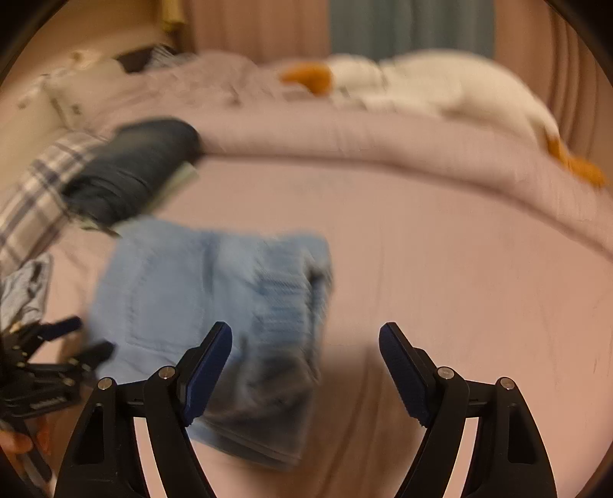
The estimated depth of the spot at (399,359) from the camera is 87 mm.
Comparing the spot at (169,160) with the spot at (254,239), the object at greater depth is the spot at (169,160).
The spot at (414,310) sits 185 mm from the camera.
